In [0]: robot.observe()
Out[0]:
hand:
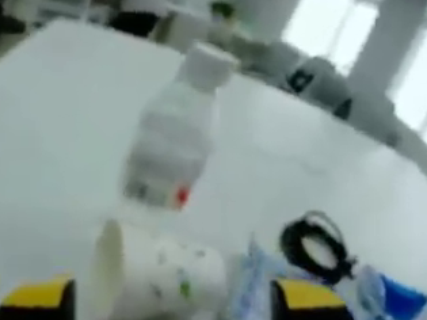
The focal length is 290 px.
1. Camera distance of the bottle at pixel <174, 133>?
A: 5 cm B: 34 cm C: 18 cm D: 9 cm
C
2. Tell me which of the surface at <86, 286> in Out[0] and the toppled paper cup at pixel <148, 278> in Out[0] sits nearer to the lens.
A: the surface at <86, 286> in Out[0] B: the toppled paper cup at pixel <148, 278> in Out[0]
B
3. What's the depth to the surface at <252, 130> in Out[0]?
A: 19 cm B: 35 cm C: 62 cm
C
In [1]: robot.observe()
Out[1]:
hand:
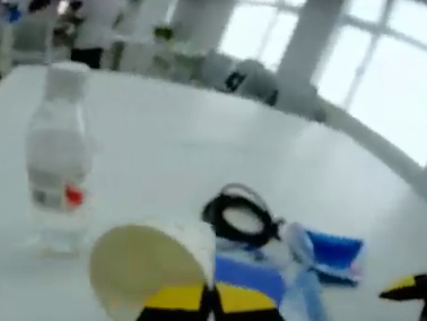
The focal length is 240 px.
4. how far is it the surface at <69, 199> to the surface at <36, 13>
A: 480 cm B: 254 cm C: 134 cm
B
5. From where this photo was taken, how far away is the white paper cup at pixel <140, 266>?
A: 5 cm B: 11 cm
B
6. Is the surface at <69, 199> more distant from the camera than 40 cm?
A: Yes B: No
B
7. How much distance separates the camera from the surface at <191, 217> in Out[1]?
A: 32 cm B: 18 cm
A
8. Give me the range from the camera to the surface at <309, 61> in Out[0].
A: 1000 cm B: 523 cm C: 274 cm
C
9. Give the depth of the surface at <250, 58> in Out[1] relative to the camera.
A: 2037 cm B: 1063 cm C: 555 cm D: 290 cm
D
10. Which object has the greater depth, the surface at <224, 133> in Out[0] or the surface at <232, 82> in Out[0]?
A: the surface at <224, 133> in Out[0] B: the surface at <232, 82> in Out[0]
B
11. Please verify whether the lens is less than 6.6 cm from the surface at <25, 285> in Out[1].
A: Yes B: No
B
